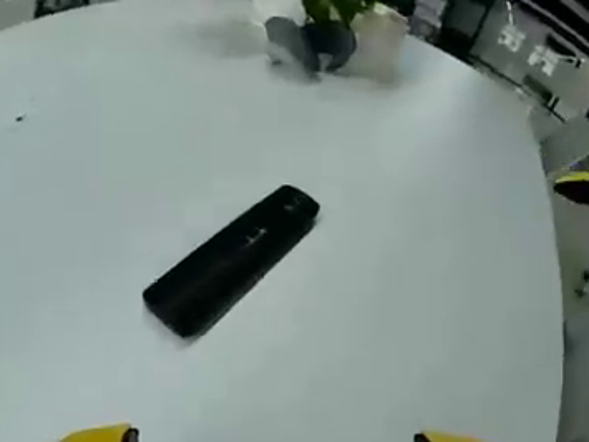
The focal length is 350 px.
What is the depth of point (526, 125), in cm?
80.8
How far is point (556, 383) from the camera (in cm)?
23.0
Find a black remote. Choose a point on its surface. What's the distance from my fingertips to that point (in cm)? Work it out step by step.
Where the fingertips would meet: pixel (275, 394), depth ≈ 12.4 cm
Black remote: pixel (228, 263), depth ≈ 21.6 cm
Ahead = object depth - fingertip depth = 21.6 - 12.4 = 9.2 cm
Right of the fingertips ≈ -3.1 cm
Down from the fingertips ≈ -4.8 cm
Total distance = sqrt(ahead^2 + right^2 + down^2) = sqrt(9.2^2 + (-3.1)^2 + (-4.8)^2) = 10.8 cm
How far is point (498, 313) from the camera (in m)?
0.27
